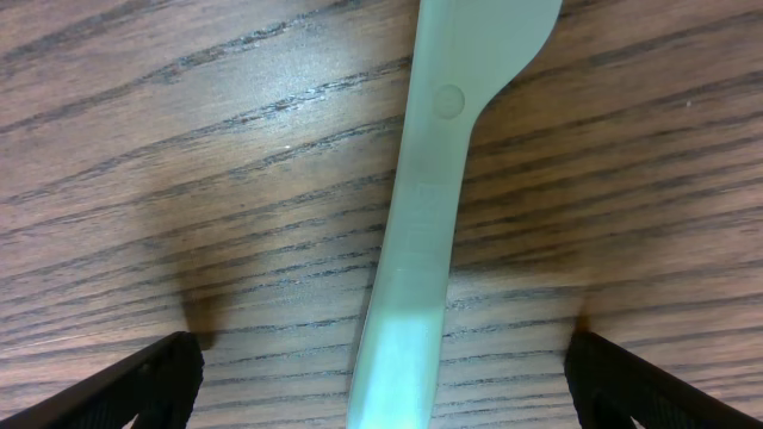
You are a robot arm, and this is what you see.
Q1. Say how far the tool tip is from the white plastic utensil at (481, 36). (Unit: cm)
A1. Around 7.3cm to the white plastic utensil at (481, 36).

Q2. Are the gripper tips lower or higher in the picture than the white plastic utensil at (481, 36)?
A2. In the picture, the gripper tips appear lower than the white plastic utensil at (481, 36).

